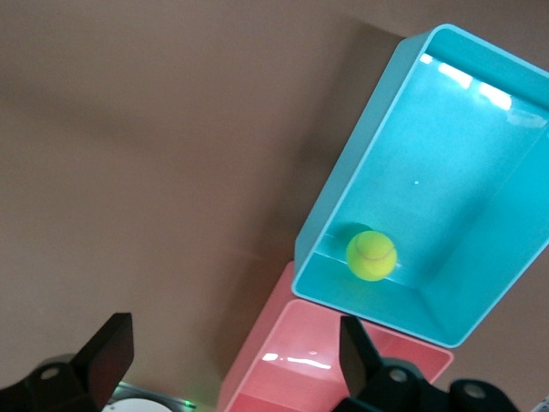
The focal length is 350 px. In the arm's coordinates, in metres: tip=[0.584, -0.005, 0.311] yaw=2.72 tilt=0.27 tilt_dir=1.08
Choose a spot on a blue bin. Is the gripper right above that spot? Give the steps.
Blue bin: pixel (338, 189)
Spot straight below the gripper: (255, 149)
Gap right in the picture ≈ 0.092 m
Gap up in the picture ≈ -0.025 m
Picture right, in the arm's axes = (cos(yaw), sin(yaw)) = (cos(2.72), sin(2.72)) = (-0.912, 0.409)
Picture up, in the arm's axes = (-sin(yaw), cos(yaw)) = (-0.409, -0.912)
Move = gap right · picture right + gap up · picture up = 0.092 · (-0.912, 0.409) + (-0.025) · (-0.409, -0.912) = (-0.074, 0.060) m
Goal = tip + move = (0.584, -0.005) + (-0.074, 0.060) = (0.510, 0.055) m
Distance to move = √((-0.074)² + 0.060²) = 0.095 m
Lined up (within 0.02 m)? 0.095 ≥ 0.02, so no
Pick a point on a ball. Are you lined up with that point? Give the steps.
Ball: pixel (371, 256)
Spot straight below the gripper: (255, 149)
Gap right in the picture ≈ 0.148 m
Gap up in the picture ≈ -0.129 m
Picture right, in the arm's axes = (cos(yaw), sin(yaw)) = (cos(2.72), sin(2.72)) = (-0.912, 0.409)
Picture up, in the arm's axes = (-sin(yaw), cos(yaw)) = (-0.409, -0.912)
Move = gap right · picture right + gap up · picture up = 0.148 · (-0.912, 0.409) + (-0.129) · (-0.409, -0.912) = (-0.082, 0.178) m
Goal = tip + move = (0.584, -0.005) + (-0.082, 0.178) = (0.502, 0.173) m
Distance to move = √((-0.082)² + 0.178²) = 0.196 m
Lined up (within 0.02 m)? 0.196 ≥ 0.02, so no
